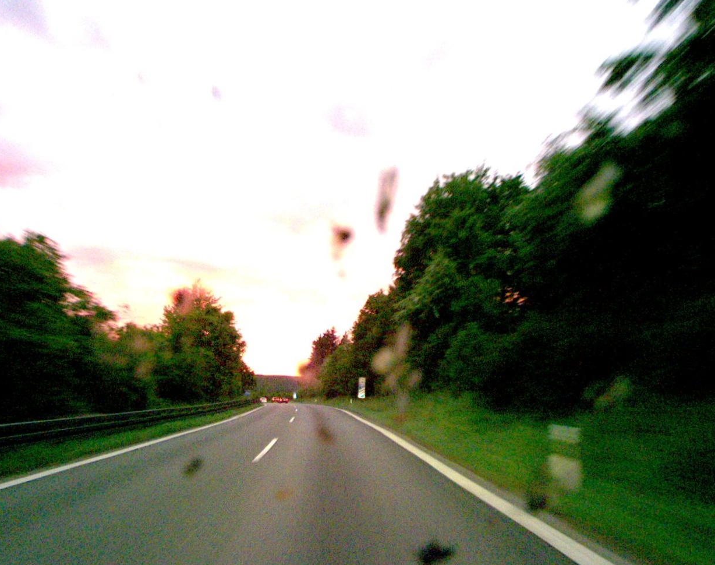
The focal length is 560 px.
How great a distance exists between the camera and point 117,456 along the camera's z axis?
530 inches

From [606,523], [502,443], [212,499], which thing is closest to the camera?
[606,523]

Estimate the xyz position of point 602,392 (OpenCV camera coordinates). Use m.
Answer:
(6.03, 2.71, 14.05)

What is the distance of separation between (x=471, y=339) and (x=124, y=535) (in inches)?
989

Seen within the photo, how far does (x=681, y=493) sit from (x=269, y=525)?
16.7 feet

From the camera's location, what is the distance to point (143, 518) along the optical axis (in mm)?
6525

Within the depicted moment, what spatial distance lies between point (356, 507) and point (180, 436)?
14639 millimetres

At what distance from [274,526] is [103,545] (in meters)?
1.82

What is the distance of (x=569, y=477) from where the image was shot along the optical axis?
28.2ft

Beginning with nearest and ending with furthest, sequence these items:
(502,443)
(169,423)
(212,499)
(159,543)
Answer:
(159,543) → (212,499) → (502,443) → (169,423)

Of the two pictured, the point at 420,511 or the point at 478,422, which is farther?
the point at 478,422

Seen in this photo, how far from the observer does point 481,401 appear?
21062 mm

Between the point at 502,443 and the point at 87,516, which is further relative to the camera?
the point at 502,443

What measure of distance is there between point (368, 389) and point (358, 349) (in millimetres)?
6471

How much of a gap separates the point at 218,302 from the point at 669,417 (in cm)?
6749

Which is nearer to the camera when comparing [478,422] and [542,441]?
[542,441]

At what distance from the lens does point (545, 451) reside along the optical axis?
9601mm

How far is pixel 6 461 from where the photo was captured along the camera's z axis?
10.4 m

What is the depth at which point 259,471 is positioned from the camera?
34.7ft

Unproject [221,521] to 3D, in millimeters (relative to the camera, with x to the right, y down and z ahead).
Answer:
(-1629, 2785, 6270)

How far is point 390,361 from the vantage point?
58768mm

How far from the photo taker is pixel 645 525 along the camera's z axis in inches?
210

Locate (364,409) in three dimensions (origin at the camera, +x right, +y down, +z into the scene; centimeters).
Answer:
(44, 899, 3961)
